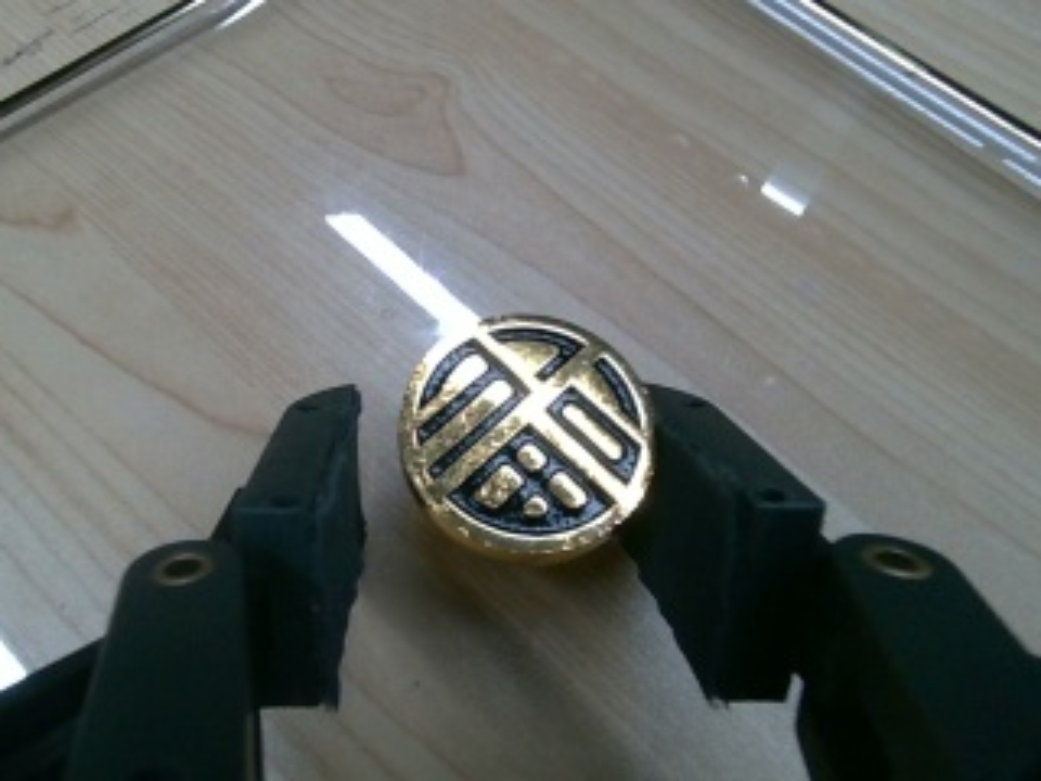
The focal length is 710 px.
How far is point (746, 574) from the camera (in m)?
0.070
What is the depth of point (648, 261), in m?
0.134
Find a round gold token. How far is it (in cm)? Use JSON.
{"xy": [525, 418], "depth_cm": 8.5}
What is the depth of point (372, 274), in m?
0.132
